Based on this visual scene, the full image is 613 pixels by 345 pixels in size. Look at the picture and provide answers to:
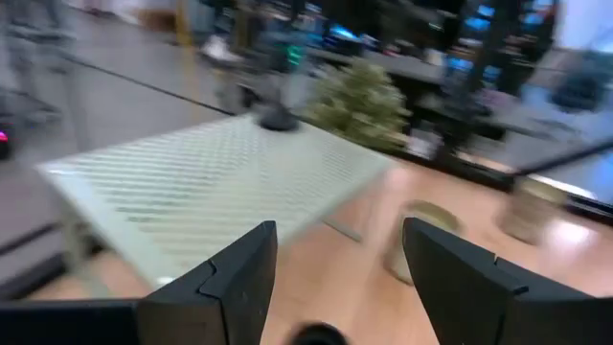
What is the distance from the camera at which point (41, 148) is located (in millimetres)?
1965

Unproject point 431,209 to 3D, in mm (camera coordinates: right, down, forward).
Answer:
(165, 45, 417)

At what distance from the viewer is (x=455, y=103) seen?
67.8cm

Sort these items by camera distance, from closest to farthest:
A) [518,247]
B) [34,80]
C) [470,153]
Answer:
1. [518,247]
2. [470,153]
3. [34,80]

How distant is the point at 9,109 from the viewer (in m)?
2.076

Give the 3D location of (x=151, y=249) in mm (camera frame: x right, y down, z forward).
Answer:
(-109, 51, 214)

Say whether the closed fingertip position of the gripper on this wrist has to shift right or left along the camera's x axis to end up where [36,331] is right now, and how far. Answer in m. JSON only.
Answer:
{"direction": "left", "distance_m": 0.042}

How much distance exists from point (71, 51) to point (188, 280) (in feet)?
15.213

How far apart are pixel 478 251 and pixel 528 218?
1.829ft

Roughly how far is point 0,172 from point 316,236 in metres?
2.130

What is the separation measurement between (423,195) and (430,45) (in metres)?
0.284

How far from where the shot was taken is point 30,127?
84.34 inches

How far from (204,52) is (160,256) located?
457.6 cm

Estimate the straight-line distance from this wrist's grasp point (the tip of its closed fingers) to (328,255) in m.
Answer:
0.333

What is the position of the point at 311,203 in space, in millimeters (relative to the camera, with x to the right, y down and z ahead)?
(3, 27, 297)

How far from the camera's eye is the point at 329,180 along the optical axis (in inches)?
13.37

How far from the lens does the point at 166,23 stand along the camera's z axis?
505.6 cm

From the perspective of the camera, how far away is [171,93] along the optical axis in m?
3.095

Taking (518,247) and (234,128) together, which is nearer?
(234,128)

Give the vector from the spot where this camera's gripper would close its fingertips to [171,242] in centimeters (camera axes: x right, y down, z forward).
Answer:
(-10.9, 2.9, 11.3)

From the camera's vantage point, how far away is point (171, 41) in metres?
4.776

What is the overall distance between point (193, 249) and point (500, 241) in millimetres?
514

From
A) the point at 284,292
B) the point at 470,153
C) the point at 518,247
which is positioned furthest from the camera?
the point at 470,153

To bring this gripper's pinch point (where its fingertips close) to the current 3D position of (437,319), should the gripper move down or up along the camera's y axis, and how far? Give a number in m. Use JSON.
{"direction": "down", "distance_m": 0.020}

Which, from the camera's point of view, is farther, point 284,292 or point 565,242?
point 565,242

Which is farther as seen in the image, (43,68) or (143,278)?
(43,68)

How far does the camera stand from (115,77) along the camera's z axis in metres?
3.289
